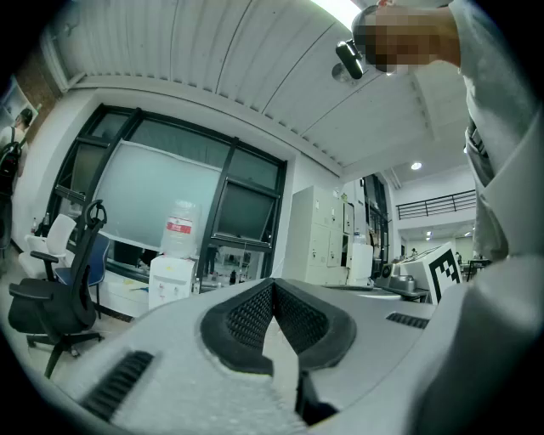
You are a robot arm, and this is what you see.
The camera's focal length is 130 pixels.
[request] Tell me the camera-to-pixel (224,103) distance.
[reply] 1.36 metres
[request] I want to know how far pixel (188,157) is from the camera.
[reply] 1.49 metres
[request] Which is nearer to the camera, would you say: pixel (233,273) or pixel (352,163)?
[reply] pixel (233,273)
